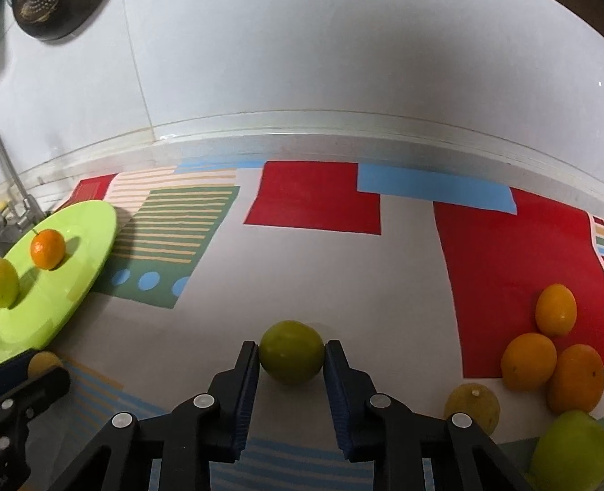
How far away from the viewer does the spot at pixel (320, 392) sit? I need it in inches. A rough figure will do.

5 inches

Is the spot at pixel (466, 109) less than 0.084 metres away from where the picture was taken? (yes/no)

no

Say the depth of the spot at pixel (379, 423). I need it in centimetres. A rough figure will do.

6 centimetres

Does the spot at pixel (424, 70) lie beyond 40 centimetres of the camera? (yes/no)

no

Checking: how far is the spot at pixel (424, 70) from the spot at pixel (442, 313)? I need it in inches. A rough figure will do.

8 inches

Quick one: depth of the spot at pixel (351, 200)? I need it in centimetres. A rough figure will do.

22 centimetres

